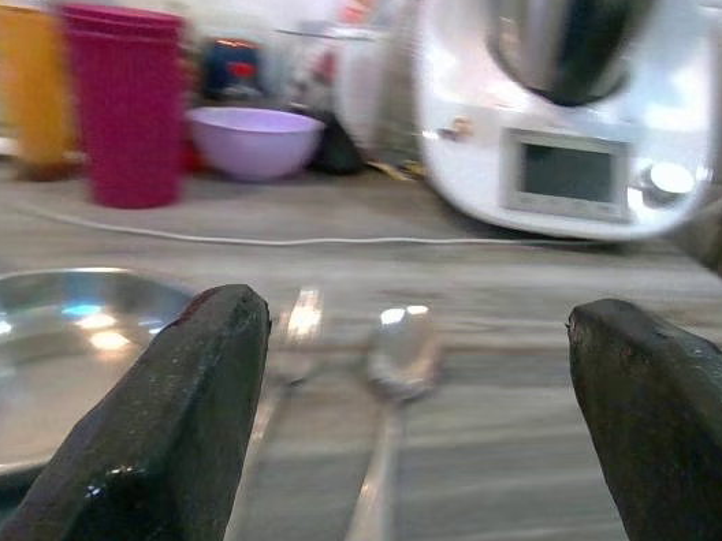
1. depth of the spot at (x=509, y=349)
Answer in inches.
13.1 inches
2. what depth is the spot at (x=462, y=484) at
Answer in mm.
228 millimetres
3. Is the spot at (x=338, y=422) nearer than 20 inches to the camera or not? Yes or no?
yes
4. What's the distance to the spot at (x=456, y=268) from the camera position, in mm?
444 millimetres
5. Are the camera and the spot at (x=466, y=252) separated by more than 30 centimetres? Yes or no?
yes
